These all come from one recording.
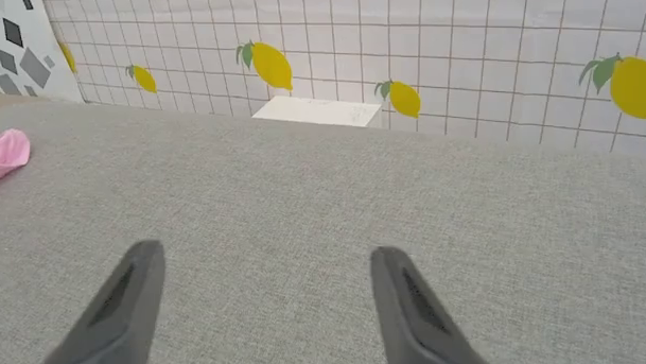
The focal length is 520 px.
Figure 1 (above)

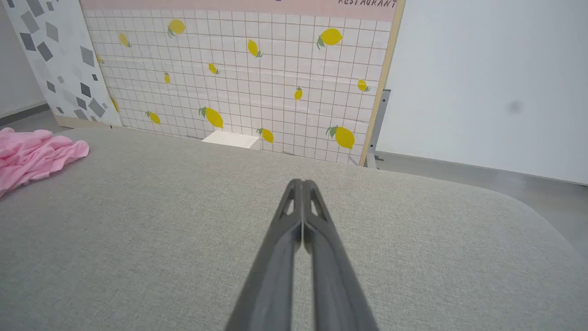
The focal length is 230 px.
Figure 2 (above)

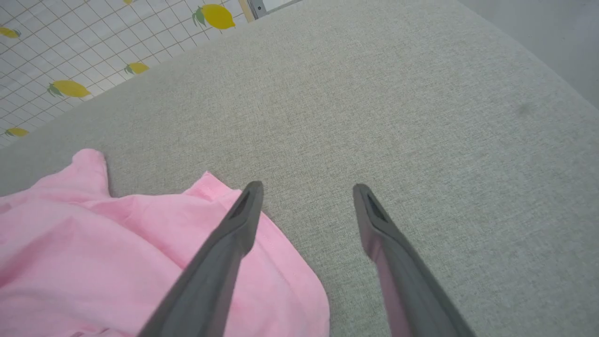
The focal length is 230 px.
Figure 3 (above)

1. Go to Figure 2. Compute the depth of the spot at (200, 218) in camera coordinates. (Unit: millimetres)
298 mm
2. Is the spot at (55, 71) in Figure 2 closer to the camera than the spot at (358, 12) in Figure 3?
nope
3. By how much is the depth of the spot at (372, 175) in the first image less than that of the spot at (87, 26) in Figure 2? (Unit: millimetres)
574 mm
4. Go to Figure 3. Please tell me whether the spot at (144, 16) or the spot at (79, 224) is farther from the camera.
the spot at (144, 16)
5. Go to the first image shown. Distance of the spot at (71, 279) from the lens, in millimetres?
284 mm
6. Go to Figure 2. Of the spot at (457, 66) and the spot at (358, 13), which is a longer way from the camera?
the spot at (457, 66)
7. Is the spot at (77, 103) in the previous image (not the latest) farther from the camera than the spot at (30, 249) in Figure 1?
yep
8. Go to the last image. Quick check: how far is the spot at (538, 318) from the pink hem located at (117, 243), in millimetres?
268 mm
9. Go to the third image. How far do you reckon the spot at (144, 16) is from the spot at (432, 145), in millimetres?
874 mm
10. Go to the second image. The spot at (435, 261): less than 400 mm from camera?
yep
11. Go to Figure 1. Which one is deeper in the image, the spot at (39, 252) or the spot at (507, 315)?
the spot at (39, 252)
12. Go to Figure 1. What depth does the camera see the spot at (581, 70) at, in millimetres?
796 mm
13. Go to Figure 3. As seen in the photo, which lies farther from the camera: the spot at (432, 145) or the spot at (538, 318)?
the spot at (432, 145)
